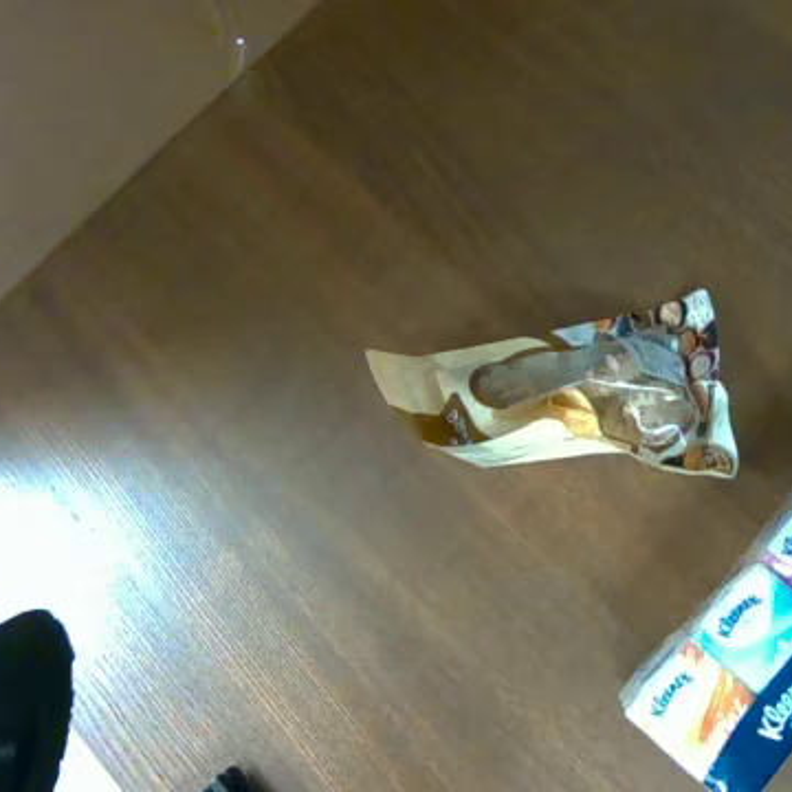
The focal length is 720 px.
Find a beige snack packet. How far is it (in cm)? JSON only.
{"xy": [603, 388], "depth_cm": 40.7}
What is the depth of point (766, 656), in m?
0.360
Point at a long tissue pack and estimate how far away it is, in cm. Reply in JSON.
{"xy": [724, 696], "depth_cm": 35.9}
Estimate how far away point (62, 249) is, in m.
0.516
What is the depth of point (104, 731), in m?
0.444
